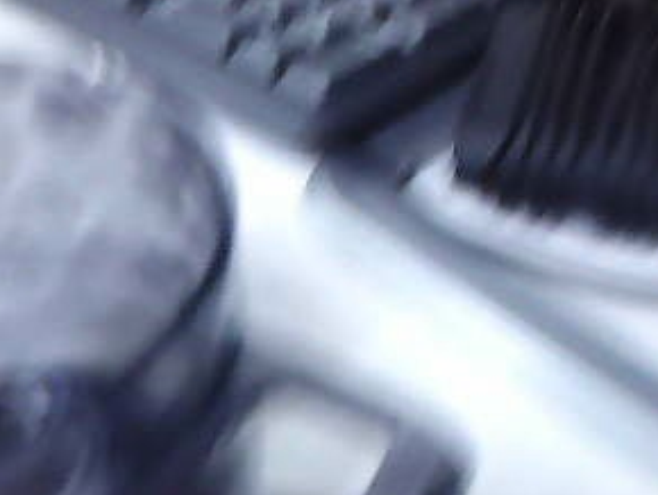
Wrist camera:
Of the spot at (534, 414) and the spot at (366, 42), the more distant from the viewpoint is the spot at (366, 42).
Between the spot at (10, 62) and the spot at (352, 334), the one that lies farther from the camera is the spot at (10, 62).
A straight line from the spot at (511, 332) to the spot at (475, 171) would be 1.8 in long.
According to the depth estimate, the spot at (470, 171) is 10.1 in from the camera.
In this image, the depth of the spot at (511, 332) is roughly 9.2 in.
